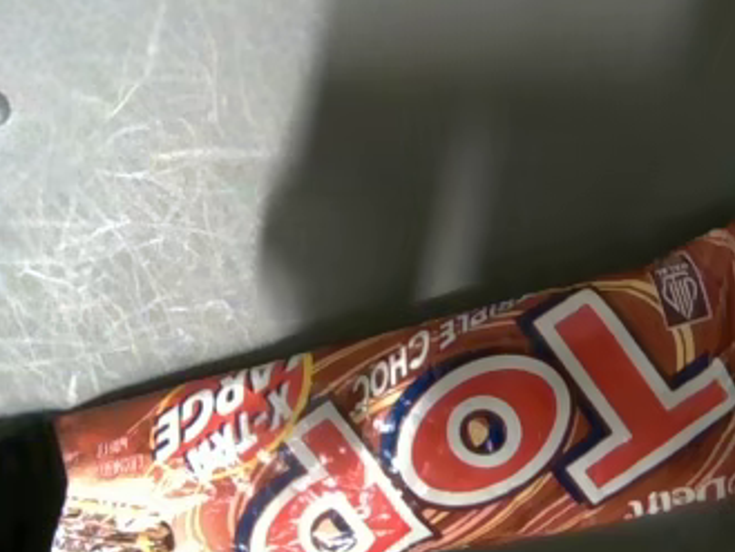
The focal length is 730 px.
the red-brown chocolate bar distance from fingertips: 53 mm
